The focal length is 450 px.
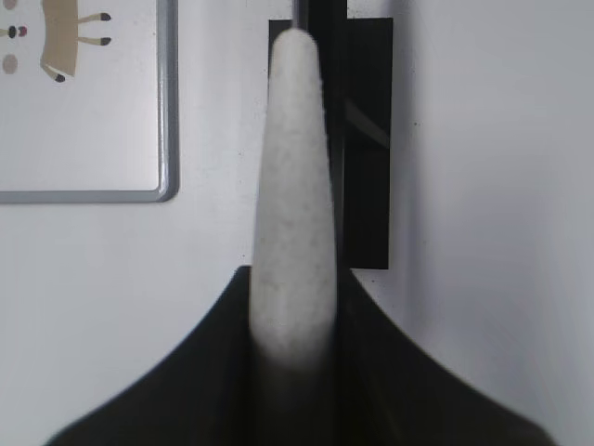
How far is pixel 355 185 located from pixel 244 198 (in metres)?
0.073

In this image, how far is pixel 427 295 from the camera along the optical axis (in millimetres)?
290

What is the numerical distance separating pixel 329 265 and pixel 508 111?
24.0 centimetres

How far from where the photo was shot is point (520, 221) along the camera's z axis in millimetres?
284

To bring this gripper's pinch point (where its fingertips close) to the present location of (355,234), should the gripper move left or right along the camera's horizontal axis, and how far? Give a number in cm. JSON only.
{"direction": "right", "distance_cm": 3.7}

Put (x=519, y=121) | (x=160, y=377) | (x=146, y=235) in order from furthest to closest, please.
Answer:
1. (x=146, y=235)
2. (x=519, y=121)
3. (x=160, y=377)

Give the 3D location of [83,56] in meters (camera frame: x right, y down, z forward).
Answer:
(-0.142, -0.098, 0.301)

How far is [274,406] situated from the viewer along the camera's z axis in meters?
0.085

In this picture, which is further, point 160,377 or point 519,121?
point 519,121

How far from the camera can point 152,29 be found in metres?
0.297

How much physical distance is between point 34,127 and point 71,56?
53 mm

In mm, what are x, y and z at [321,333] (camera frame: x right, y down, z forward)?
(4, 24, 85)

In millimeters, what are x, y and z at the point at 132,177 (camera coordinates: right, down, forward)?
(-110, -19, 301)

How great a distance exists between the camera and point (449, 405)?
0.062 metres

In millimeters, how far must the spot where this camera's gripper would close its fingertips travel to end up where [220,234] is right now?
187

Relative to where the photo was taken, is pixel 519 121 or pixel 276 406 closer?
pixel 276 406

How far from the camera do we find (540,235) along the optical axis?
0.283 metres

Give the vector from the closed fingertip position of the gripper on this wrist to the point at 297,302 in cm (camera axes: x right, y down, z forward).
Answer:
(0.1, -0.8, -3.8)

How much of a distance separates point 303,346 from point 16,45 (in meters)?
0.320

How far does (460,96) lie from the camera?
286 millimetres

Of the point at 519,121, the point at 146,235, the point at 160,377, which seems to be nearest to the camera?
the point at 160,377

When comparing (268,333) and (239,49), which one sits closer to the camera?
(268,333)

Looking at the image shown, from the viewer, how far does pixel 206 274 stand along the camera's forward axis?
0.992 ft

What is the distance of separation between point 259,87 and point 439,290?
17.4 cm

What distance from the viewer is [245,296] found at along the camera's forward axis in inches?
3.85

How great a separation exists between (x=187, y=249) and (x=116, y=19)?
15.6 cm

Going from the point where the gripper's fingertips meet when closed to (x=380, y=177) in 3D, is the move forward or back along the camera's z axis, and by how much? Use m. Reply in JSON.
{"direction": "forward", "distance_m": 0.165}
